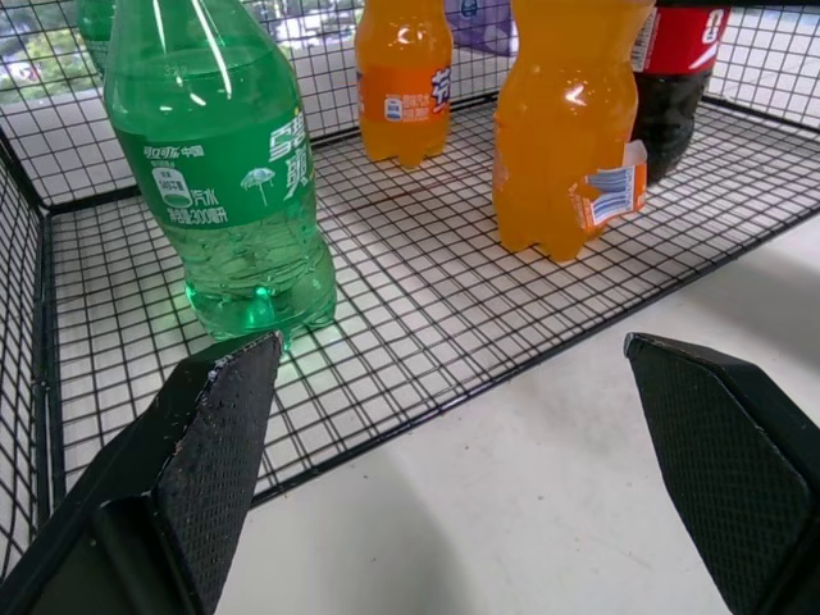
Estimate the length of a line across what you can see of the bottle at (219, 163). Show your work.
Physical span ≈ 6.0 cm
Endpoints: (137, 182), (309, 144)
Span in pixels = √((309 - 137)² + (182 - 144)²) = 176 px
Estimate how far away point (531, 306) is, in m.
0.236
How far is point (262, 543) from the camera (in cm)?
15.3
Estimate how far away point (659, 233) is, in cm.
27.7
